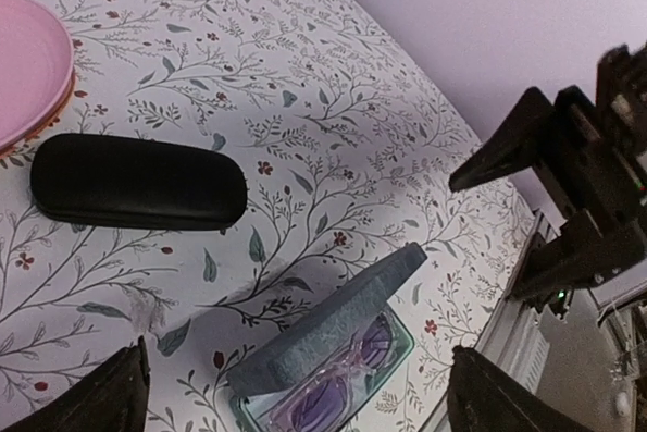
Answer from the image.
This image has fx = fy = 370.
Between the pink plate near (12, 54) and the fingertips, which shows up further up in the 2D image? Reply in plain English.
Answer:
The pink plate near (12, 54) is further up in the 2D image.
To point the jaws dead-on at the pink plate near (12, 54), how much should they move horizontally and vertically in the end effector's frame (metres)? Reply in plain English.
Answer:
0.244 m left and 0.084 m up, roughly.
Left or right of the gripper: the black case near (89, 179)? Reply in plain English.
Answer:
For the black case, it's left.
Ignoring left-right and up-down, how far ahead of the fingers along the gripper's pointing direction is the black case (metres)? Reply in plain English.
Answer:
Roughly 0.134 m ahead of the tips.
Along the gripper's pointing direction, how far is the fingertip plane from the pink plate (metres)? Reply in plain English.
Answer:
That'd be 0.202 m.
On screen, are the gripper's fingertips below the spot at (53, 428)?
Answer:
No.
